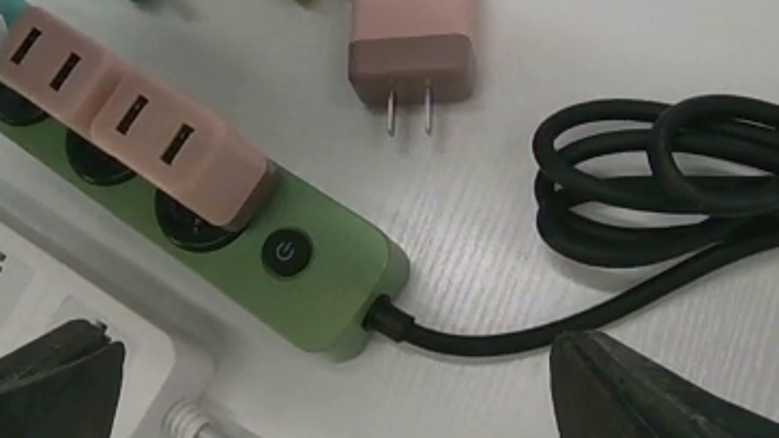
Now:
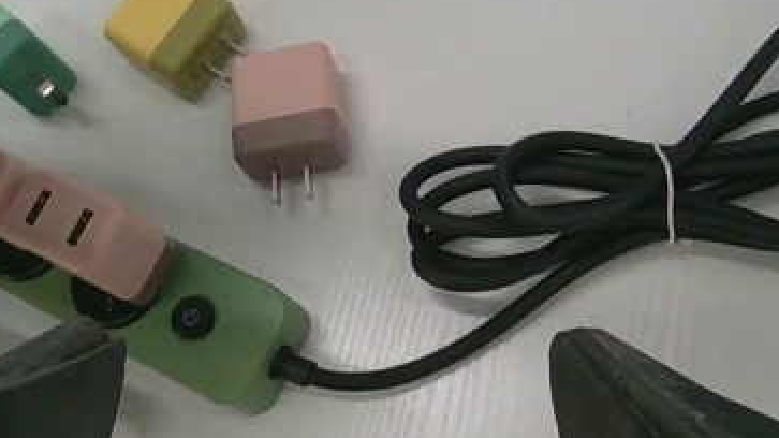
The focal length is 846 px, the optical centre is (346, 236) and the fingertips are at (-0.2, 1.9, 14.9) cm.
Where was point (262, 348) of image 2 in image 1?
[359, 296]
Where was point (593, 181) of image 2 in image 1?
[763, 158]
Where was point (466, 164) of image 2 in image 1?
[617, 118]
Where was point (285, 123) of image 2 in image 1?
[409, 45]
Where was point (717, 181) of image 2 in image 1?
out of view
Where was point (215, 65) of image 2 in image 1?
out of view
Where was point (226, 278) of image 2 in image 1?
[328, 213]
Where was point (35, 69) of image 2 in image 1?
out of view
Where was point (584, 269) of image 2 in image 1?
[733, 257]
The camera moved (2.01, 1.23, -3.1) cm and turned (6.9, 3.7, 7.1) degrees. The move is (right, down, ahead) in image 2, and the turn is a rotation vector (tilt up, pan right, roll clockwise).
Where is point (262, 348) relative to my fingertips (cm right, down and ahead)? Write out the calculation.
Match in image 1: (359, 296)
Lens distortion: small
With the camera's turn undone = (359, 296) rotated by (-6.9, -3.7, -7.1) degrees = (318, 401)
Parallax in x = 318 - 262 = 56 px
Pixels from centre = 318 - 346 = -28 px
Depth = (focal length * move right - pixels from centre * move ahead) / parallax = (846 * 2.01 - (-28) * (-3.1)) / 56 = (1700.46 - 86.8) / 56 = 1613.66 / 56 = 28.8 cm
Right of the camera = (x - centre x) * depth / focal length = (262 - 346) * 28.8 / 846 = -2.9 cm
Down from the camera = (y - centre y) * depth / focal length = (348 - 236) * 28.8 / 846 = 3.8 cm
From the fingertips = (right, down, depth) - fingertips = (-2.9, 3.8, 28.8) - (-0.2, 1.9, 14.9) = (-2.7, 1.9, 13.9) cm
Between the fingers? no
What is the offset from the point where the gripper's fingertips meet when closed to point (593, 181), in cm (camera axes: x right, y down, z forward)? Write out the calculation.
Match in image 1: (763, 158)
Lens distortion: small
With the camera's turn undone = (763, 158) rotated by (-6.9, -3.7, -7.1) degrees = (688, 215)
Parallax in x = 688 - 593 = 95 px
Pixels from centre = 688 - 346 = 342 px
Depth = (focal length * move right - pixels from centre * move ahead) / parallax = (846 * 2.01 - 342 * (-3.1)) / 95 = (1700.46 - (-1060.2)) / 95 = 2760.66 / 95 = 29.1 cm
Right of the camera = (x - centre x) * depth / focal length = (593 - 346) * 29.1 / 846 = 8.5 cm
Down from the camera = (y - centre y) * depth / focal length = (181 - 236) * 29.1 / 846 = -1.9 cm
From the fingertips = (right, down, depth) - fingertips = (8.5, -1.9, 29.1) - (-0.2, 1.9, 14.9) = (8.7, -3.8, 14.2) cm
Between the fingers? no
